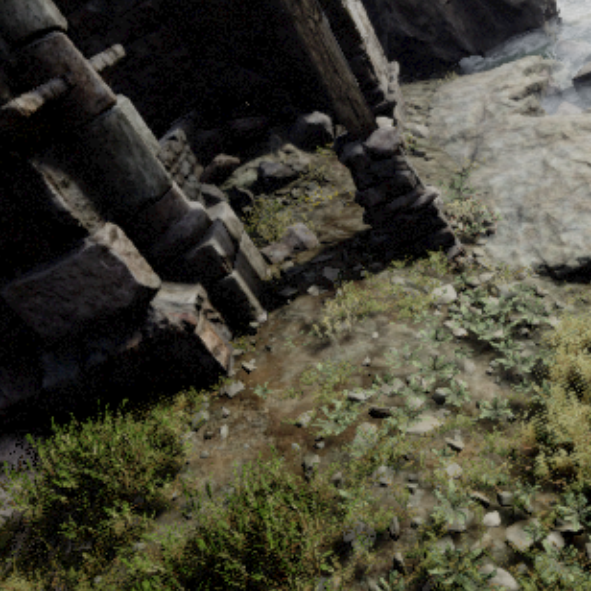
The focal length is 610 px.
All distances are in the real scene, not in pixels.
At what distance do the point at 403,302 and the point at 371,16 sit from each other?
10.5 meters

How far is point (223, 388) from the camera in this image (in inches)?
194

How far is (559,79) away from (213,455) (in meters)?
8.96

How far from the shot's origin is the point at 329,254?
20.5 feet

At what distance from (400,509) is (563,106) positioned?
7.81 m

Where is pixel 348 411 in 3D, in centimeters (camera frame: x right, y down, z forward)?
(40, 81, 433)

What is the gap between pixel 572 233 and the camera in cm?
560

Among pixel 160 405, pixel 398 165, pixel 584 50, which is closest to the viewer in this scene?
pixel 160 405

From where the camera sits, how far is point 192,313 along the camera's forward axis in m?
4.91

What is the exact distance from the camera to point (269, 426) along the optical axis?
4.46m

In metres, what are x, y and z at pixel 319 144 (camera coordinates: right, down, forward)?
(0.40, -2.15, 8.76)

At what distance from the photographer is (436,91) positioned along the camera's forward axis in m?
11.5

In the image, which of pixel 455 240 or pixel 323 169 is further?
pixel 323 169

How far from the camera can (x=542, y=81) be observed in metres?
9.63

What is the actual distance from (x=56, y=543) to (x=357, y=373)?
2238 millimetres

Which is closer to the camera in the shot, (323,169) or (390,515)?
(390,515)

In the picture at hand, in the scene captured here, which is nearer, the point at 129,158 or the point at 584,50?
the point at 129,158

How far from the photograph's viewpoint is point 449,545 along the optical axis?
10.3 ft

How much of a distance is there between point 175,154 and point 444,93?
5.75 metres

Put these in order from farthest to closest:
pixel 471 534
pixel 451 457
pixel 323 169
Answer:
1. pixel 323 169
2. pixel 451 457
3. pixel 471 534

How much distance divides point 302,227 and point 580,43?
8.17 m

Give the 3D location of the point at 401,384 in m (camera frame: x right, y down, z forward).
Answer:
(0.80, 0.64, 4.39)

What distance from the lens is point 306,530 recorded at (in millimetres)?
3404
